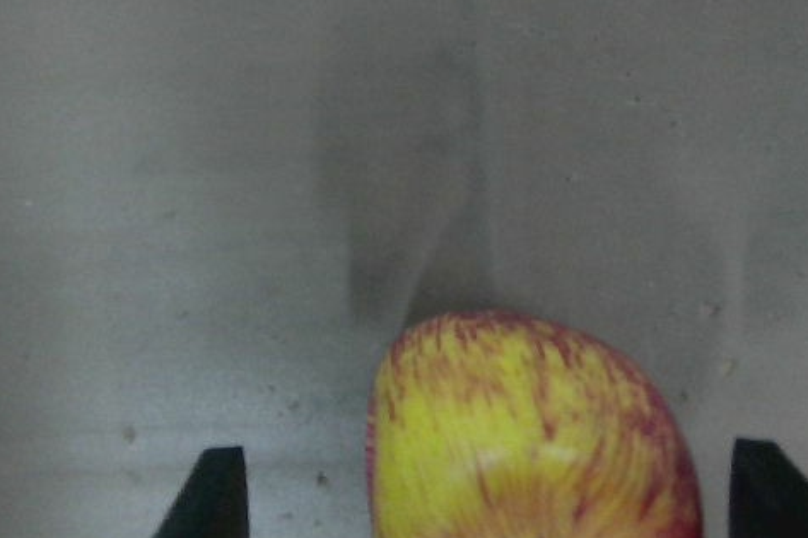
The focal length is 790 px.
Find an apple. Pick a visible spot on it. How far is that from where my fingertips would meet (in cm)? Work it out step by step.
Where the fingertips would meet: at (485, 468), depth ≈ 16.0 cm
Apple: at (530, 460), depth ≈ 12.1 cm
Ahead = object depth - fingertip depth = 12.1 - 16.0 = -3.9 cm
Right of the fingertips ≈ 0.4 cm
Down from the fingertips ≈ -1.6 cm
Total distance = √(ahead² + right² + down²) = √((-3.9)² + 0.4² + (-1.6)²) = 4.2 cm
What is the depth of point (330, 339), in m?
0.181
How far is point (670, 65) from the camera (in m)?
0.174
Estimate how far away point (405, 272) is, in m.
0.179
